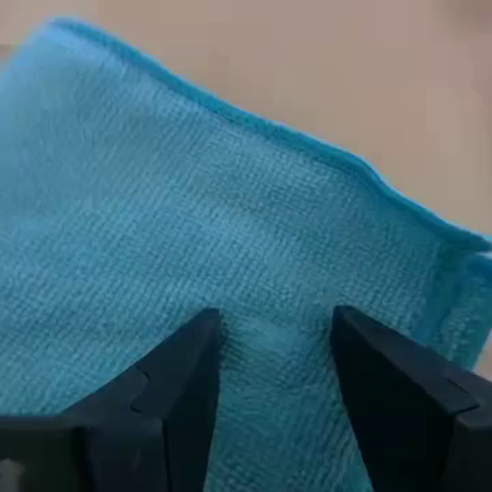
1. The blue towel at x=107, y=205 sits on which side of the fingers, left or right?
left
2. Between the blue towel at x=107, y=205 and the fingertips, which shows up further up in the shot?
the blue towel at x=107, y=205
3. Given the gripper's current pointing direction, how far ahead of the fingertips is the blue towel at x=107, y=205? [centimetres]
2 centimetres
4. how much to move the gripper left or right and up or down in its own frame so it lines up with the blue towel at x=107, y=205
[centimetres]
left: 4 centimetres, up: 3 centimetres
